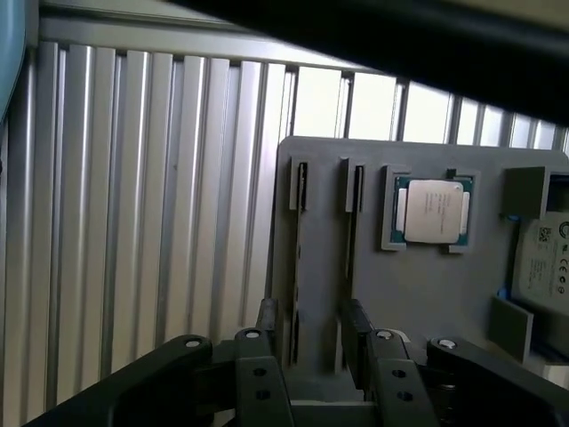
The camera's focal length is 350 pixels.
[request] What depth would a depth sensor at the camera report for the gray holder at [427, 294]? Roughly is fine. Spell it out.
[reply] two hundred fifty-six millimetres
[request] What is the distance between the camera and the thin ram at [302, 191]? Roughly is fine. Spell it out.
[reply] two hundred twenty-nine millimetres
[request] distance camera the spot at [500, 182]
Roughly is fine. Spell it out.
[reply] two hundred fifty millimetres
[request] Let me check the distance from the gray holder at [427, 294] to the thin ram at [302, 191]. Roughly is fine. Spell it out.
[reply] one hundred twenty-one millimetres
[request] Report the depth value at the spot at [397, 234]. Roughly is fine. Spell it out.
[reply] two hundred forty millimetres
